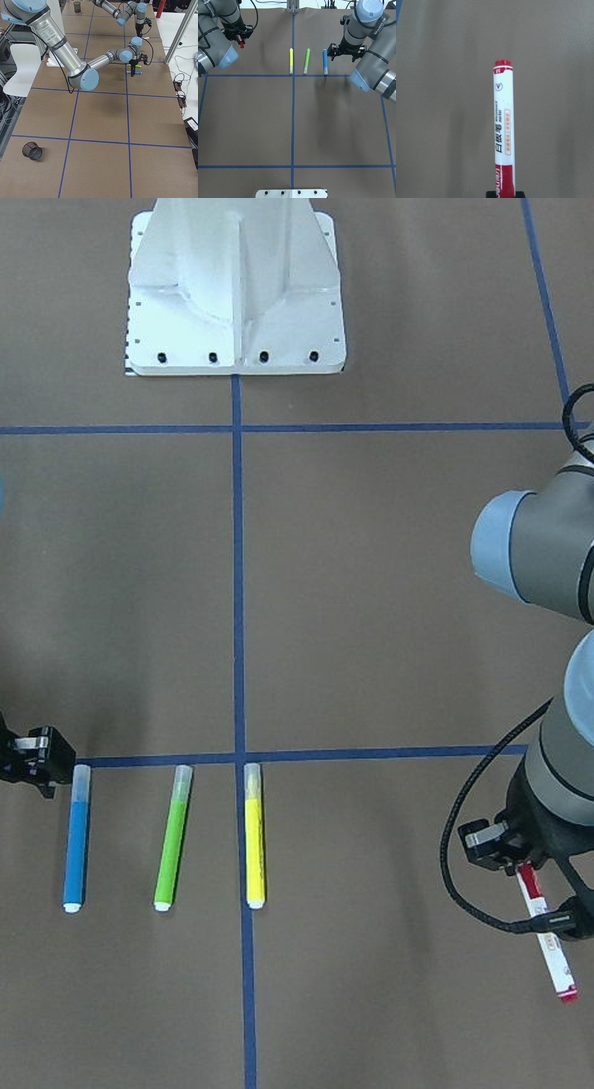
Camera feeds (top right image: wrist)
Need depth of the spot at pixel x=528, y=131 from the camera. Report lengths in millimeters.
238 millimeters
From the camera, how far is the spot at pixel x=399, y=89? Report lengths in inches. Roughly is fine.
10 inches
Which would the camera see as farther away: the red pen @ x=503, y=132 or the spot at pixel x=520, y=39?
the spot at pixel x=520, y=39
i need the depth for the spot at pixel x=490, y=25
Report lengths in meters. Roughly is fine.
0.25 meters
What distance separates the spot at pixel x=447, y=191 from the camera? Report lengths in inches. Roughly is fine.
9 inches
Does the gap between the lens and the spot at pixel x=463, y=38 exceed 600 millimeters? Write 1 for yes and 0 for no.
0
